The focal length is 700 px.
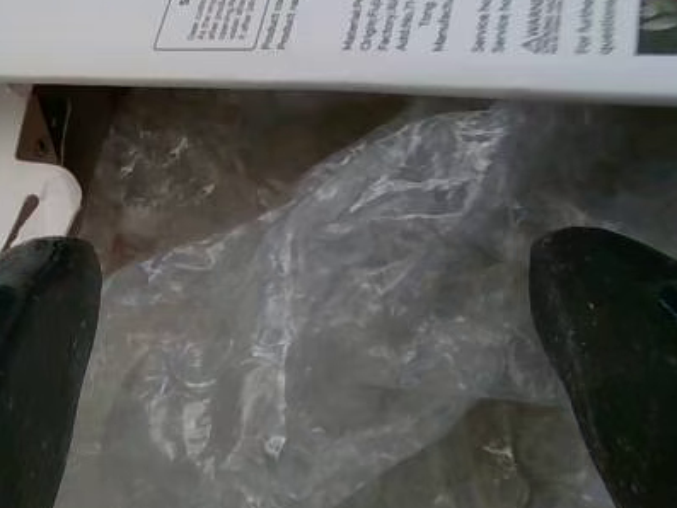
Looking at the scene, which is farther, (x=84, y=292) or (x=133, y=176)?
(x=133, y=176)

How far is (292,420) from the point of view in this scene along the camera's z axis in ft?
0.337

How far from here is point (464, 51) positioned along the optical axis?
0.103 m

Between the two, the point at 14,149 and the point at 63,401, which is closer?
the point at 63,401

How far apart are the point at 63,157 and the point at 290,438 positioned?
102 millimetres

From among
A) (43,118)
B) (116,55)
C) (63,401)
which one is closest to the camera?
(63,401)

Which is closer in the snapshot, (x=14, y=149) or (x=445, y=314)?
(x=445, y=314)

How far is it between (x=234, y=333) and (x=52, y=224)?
62 millimetres

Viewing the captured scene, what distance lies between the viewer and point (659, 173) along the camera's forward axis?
4.41 inches

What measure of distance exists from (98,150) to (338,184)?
3.39 inches

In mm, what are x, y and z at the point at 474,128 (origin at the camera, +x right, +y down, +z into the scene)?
(20, -19, 106)

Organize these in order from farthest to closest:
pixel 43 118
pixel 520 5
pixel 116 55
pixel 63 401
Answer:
pixel 43 118 > pixel 116 55 > pixel 520 5 > pixel 63 401

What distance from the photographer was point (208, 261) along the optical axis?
13.2 centimetres

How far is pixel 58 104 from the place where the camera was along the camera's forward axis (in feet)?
0.536

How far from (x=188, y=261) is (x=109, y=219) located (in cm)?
3.6

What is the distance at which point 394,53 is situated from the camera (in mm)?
107

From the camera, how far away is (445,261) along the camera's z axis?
0.105m

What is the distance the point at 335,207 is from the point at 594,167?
4.0cm

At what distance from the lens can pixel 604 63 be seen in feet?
0.318

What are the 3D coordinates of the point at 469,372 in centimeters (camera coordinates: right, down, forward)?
(1.9, 1.7, 10.4)

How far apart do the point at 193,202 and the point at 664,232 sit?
0.303 ft

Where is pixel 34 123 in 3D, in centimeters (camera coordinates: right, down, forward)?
(-7.3, -3.1, 15.9)

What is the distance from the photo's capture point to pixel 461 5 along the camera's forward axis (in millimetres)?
106
